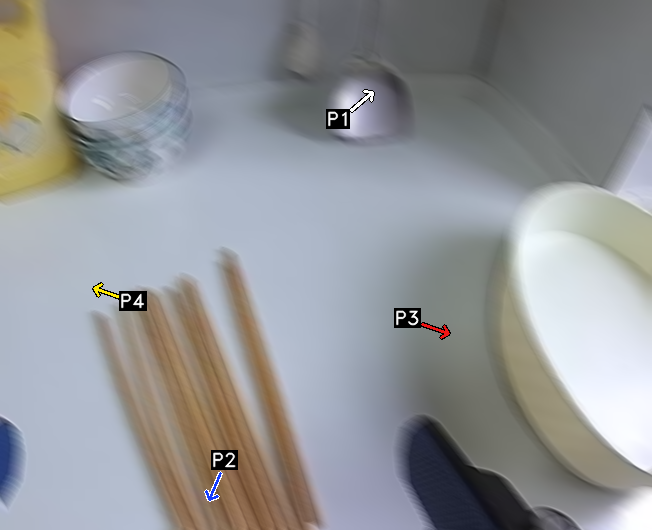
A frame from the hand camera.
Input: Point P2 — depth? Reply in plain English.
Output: As far as I can tell, point P2 is 27.9 cm from the camera.
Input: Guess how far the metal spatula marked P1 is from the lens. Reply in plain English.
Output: The camera sees the metal spatula marked P1 at a depth of 50.4 cm.
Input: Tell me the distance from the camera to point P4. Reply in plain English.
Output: Measured from the camera, point P4 is 37.1 cm away.
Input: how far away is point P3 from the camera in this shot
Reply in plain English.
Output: Measured from the camera, point P3 is 39.9 cm away.
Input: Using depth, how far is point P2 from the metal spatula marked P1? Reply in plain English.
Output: The vector from point P2 to the metal spatula marked P1 has a length of 42.7 cm.
